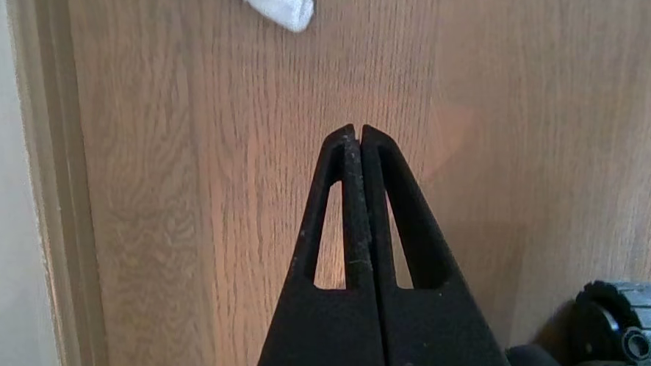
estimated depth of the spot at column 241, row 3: 18.5 in
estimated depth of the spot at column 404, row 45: 19.2 in
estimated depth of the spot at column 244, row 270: 22.4 in
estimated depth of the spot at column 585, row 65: 19.6 in
